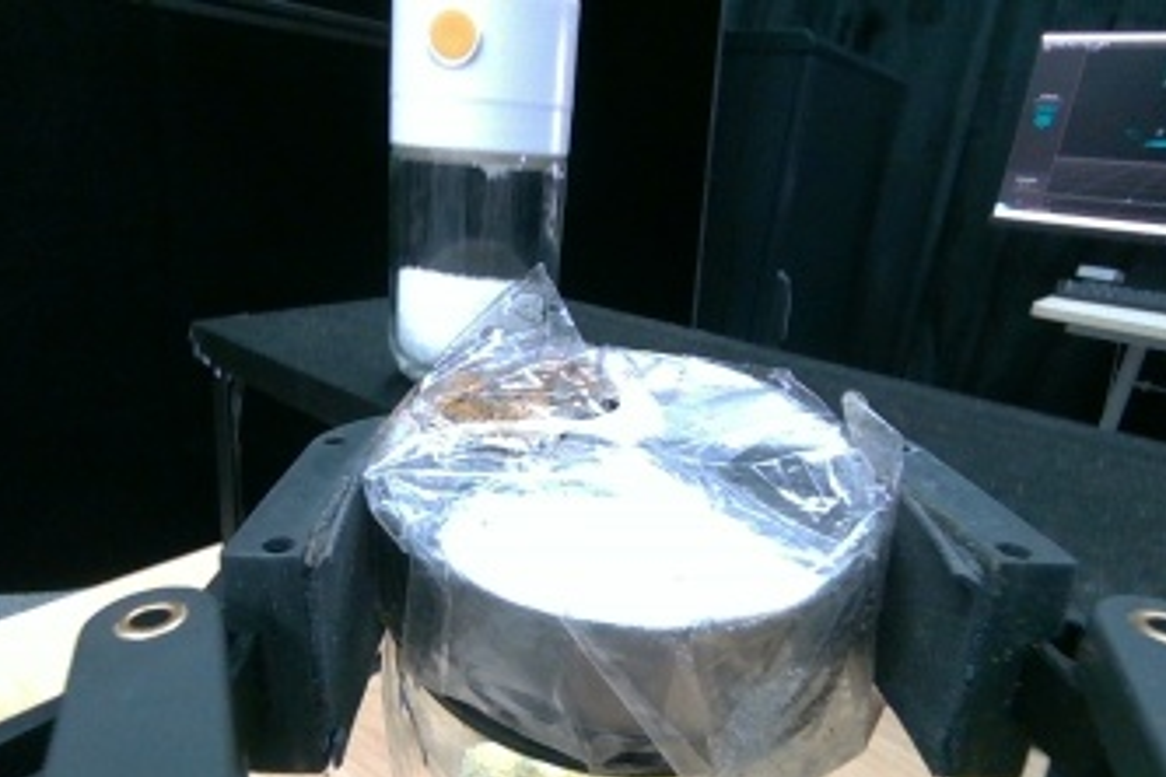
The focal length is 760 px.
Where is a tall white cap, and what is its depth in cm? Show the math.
Position in the image: (484, 50)
Opposite edges: (390, 69), (571, 79)
Apparent size = √((571 − 390)² + (79 − 69)²) = 181 px
Physical size ≈ 5.7 cm
Depth = focal length × physical size / apparent size = 760 × 5.7 / 181 = 23.9 cm
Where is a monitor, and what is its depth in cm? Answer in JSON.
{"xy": [1146, 145], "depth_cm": 139.6}
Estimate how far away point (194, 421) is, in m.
1.250
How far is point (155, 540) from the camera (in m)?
1.272
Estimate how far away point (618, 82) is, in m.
1.397
